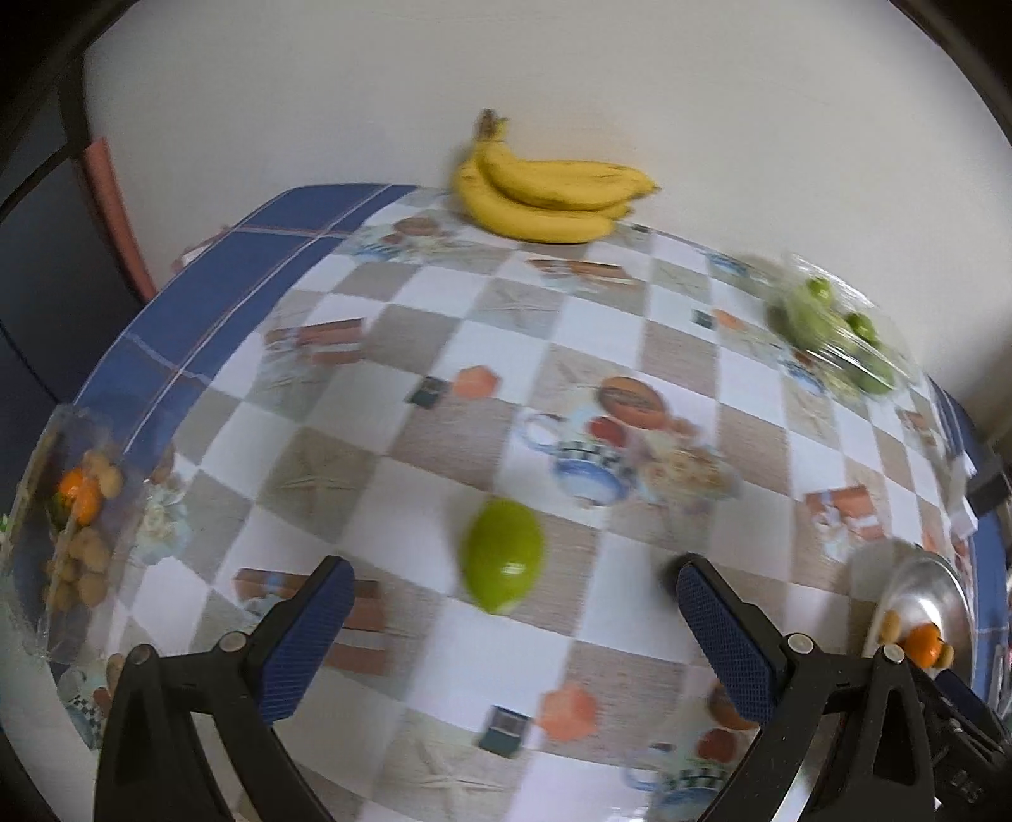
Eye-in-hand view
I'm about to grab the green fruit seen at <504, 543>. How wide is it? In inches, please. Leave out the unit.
1.5
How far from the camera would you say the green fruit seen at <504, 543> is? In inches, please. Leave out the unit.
6.6
